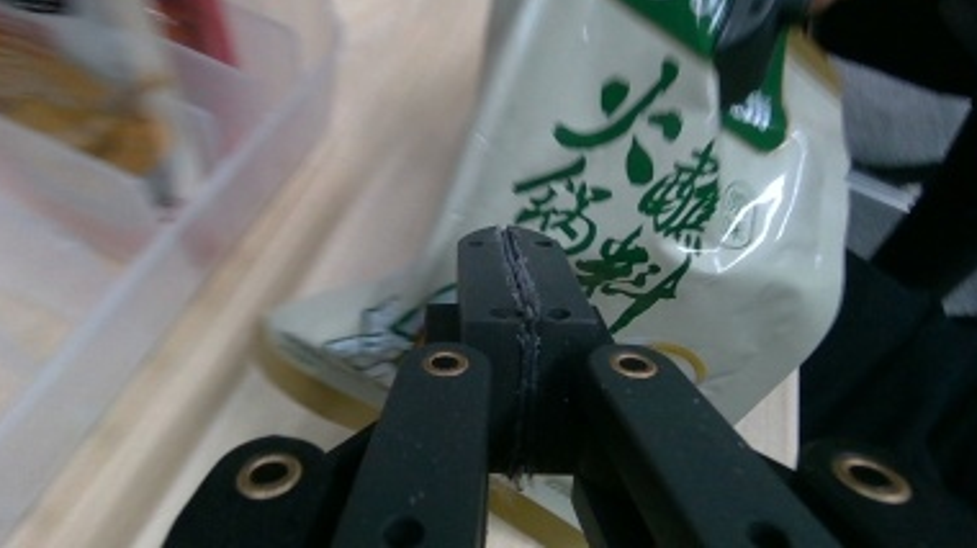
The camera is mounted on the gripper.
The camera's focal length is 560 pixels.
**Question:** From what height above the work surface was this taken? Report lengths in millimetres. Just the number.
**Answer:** 188

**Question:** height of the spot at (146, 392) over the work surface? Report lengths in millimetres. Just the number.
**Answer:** 0

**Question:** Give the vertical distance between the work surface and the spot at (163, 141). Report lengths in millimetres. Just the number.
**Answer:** 62

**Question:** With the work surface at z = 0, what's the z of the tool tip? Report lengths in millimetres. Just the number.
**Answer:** 92

